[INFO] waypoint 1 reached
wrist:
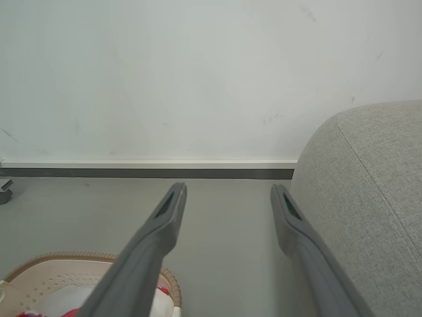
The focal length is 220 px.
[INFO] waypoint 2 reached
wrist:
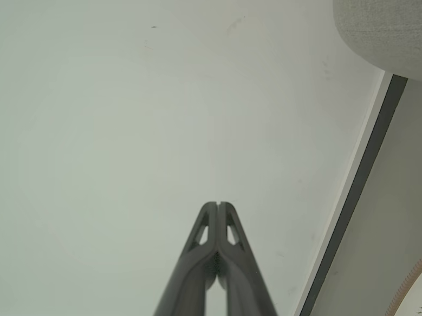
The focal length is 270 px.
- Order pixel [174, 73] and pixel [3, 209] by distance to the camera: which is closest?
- pixel [174, 73]
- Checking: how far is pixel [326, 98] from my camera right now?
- around 641 millimetres
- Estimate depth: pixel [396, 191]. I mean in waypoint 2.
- around 622 millimetres
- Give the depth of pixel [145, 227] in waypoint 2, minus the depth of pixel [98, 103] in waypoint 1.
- 164 millimetres
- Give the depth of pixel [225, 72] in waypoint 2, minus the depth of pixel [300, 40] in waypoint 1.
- 169 millimetres
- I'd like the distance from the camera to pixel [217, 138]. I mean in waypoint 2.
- around 677 millimetres
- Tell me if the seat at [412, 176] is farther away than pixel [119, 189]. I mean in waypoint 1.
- no
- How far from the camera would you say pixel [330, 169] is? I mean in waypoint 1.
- around 238 millimetres
